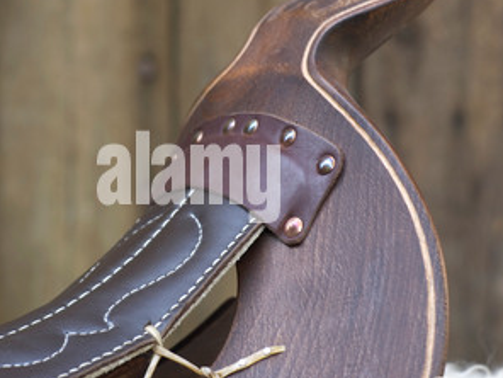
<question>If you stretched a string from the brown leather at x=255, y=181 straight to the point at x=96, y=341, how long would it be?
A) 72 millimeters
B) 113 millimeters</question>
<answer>B)</answer>
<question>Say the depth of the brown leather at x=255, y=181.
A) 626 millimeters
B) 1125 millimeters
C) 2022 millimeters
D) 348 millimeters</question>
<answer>A)</answer>
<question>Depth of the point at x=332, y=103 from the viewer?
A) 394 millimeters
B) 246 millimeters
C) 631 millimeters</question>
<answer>C)</answer>
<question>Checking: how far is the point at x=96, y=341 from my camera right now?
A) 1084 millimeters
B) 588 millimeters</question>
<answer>B)</answer>
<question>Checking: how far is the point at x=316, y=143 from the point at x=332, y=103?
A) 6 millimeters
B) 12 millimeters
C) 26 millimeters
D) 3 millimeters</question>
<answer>C)</answer>
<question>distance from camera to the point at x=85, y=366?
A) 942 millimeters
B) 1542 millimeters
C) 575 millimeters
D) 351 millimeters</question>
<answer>C)</answer>
